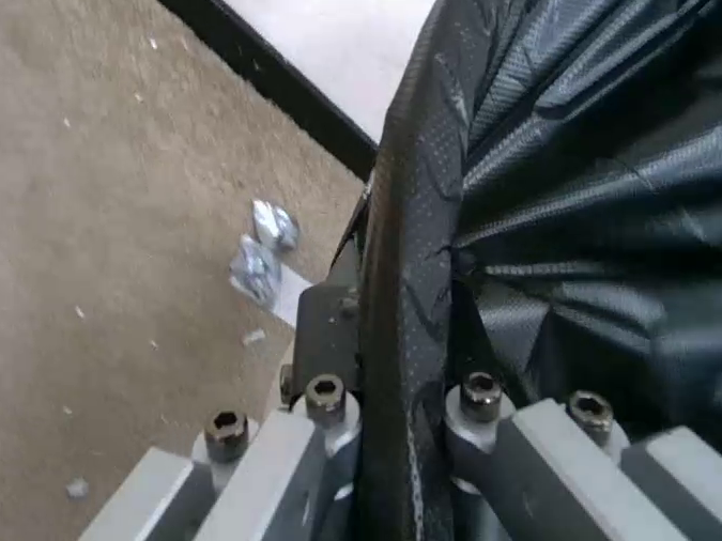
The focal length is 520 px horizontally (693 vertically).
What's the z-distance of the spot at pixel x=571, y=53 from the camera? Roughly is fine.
0.17m

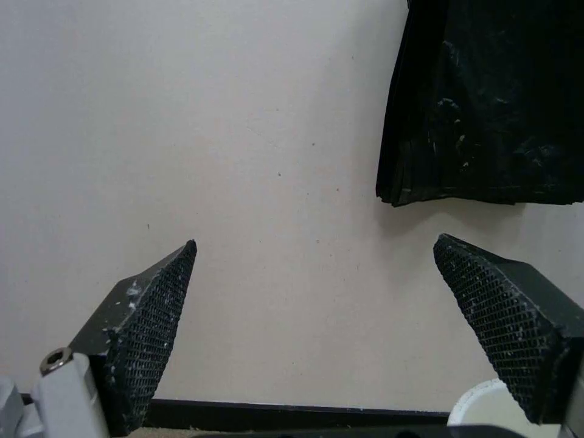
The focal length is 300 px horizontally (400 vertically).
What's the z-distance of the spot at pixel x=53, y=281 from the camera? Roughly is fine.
0.62m

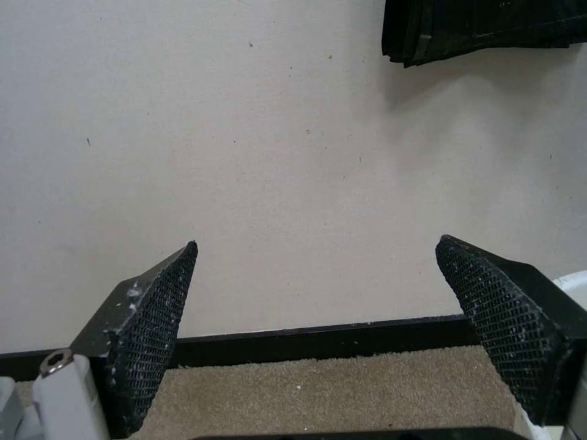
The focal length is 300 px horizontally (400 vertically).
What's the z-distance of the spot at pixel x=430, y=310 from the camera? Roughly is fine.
0.54m

